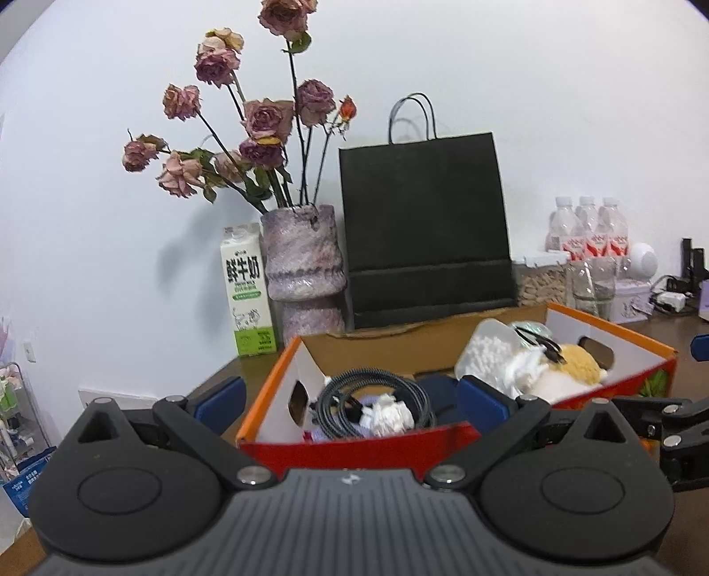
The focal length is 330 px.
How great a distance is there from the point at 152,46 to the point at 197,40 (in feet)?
0.548

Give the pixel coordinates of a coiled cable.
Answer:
(376,398)

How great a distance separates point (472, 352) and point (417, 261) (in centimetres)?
24.4

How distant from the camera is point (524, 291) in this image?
48.1 cm

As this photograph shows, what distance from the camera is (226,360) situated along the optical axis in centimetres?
69.9

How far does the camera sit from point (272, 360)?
542mm

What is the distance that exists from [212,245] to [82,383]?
74.4 centimetres

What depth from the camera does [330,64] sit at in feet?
1.814

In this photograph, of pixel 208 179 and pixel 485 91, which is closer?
pixel 208 179

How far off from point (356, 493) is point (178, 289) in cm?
75.3

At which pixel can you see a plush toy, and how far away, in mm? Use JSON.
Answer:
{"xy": [572, 368], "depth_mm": 238}

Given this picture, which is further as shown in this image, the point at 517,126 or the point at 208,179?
the point at 517,126

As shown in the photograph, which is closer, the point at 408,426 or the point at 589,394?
the point at 589,394

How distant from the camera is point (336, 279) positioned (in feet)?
1.744

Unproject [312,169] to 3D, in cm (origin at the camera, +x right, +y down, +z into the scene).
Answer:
(-7.5, -24.1, 59.2)

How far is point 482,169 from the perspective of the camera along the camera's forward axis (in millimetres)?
450

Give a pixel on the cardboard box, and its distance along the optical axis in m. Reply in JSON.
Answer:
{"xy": [354, 447], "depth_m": 0.163}

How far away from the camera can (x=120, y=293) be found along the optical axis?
0.720 metres

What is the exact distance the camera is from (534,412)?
8.2 centimetres

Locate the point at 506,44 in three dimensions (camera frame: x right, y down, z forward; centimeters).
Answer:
(32.8, -53.5, 49.1)
